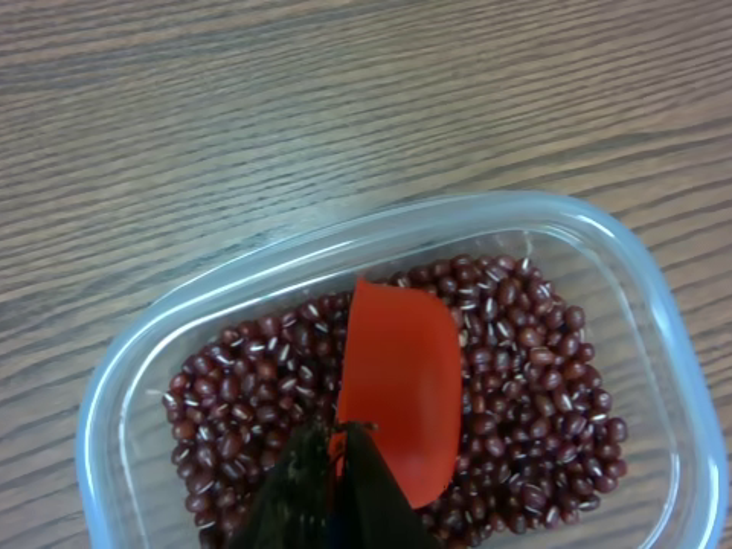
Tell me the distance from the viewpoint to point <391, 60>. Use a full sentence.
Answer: The photo places point <391, 60> at a depth of 20.7 centimetres.
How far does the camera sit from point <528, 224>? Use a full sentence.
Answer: The estimated depth of point <528, 224> from the camera is 13.8 centimetres.
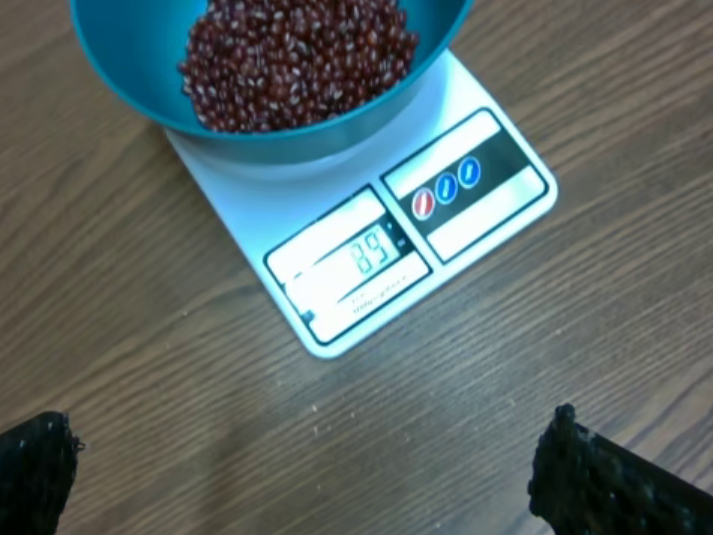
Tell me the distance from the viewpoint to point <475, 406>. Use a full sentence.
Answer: The photo places point <475, 406> at a depth of 24.7 centimetres.
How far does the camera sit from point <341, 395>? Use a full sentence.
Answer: The estimated depth of point <341, 395> from the camera is 25.0 centimetres.
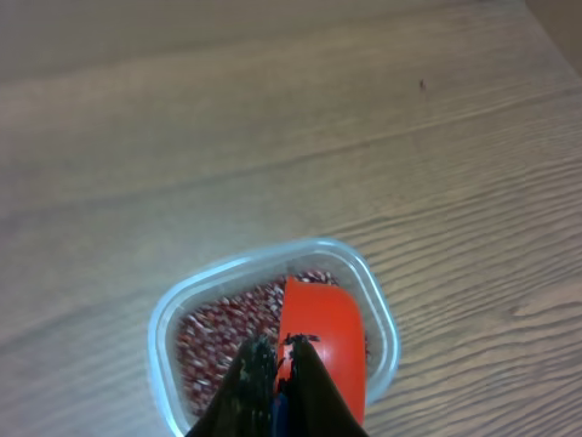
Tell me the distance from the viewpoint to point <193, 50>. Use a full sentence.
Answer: The photo places point <193, 50> at a depth of 42.8 centimetres.
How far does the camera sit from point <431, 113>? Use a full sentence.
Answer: The estimated depth of point <431, 113> from the camera is 43.1 centimetres.
